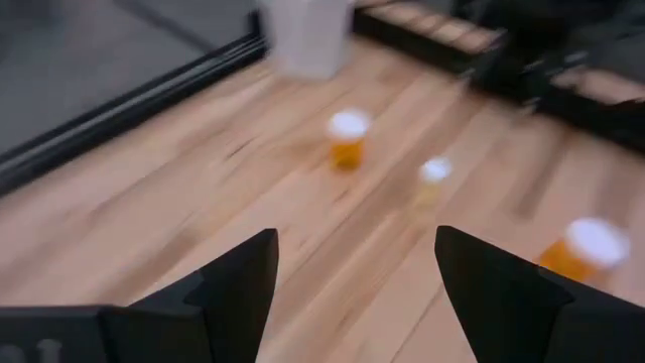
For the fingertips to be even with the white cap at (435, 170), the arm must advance 231 mm.
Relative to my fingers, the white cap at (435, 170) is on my right.
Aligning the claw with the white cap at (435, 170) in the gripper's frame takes 105 mm right and 48 mm down.
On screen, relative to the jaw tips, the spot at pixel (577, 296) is lower.
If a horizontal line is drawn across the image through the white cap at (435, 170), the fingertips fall below it.
